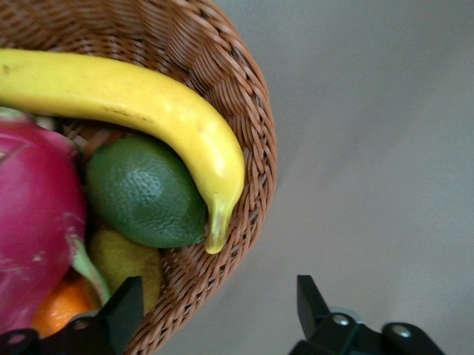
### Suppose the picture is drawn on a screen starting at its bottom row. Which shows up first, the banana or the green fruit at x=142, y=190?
The green fruit.

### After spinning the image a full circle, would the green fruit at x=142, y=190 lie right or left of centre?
Left.

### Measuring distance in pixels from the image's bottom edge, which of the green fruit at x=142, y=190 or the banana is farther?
The banana.

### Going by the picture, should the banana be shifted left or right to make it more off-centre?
Left.

